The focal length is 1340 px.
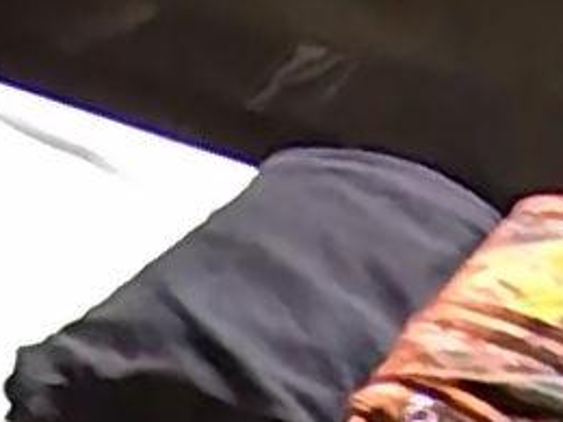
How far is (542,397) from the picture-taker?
1.879 ft

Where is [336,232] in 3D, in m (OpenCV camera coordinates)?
(0.029, 0.012, 0.720)

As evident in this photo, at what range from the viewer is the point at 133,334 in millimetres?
642

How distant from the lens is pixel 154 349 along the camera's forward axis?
24.72 inches

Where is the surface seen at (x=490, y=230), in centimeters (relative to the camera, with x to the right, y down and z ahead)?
(11.5, 1.1, 75.3)

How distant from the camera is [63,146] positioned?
3.036ft

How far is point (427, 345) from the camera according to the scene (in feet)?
1.938

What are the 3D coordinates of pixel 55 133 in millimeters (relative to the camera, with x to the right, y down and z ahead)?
(-162, -56, 946)

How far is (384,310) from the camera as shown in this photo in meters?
0.674

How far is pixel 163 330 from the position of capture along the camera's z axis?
637 mm

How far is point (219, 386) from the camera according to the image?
60.2 cm

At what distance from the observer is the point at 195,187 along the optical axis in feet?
2.965

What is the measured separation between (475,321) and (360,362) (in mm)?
61
